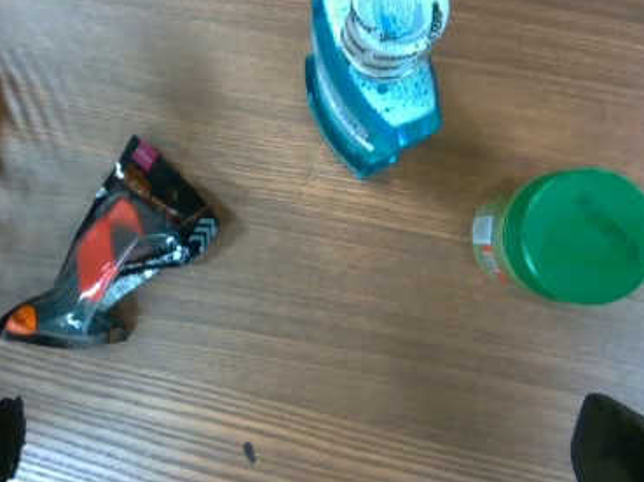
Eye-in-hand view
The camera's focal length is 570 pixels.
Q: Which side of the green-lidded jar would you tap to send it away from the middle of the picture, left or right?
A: left
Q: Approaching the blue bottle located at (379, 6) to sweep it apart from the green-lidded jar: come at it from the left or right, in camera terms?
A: right
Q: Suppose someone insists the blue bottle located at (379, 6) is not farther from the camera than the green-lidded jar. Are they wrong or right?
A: right
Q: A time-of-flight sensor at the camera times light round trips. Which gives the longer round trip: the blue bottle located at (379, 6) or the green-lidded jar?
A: the green-lidded jar
